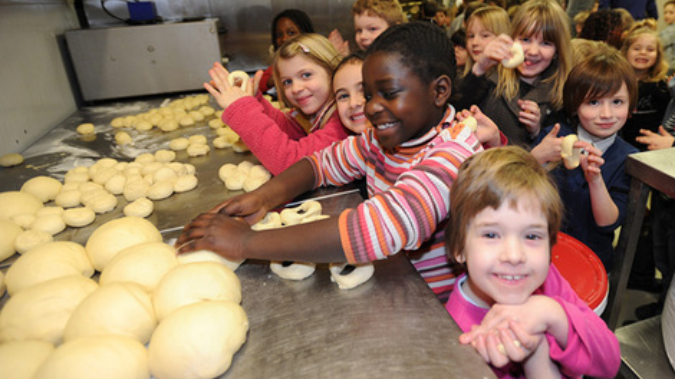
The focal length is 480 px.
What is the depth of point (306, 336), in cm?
69.5
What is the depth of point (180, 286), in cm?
73.8
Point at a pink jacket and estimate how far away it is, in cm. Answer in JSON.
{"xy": [277, 132], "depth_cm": 118.5}
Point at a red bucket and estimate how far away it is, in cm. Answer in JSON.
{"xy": [582, 272], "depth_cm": 104.5}
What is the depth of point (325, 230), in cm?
77.8
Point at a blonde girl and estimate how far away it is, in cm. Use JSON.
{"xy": [527, 79], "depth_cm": 154.6}
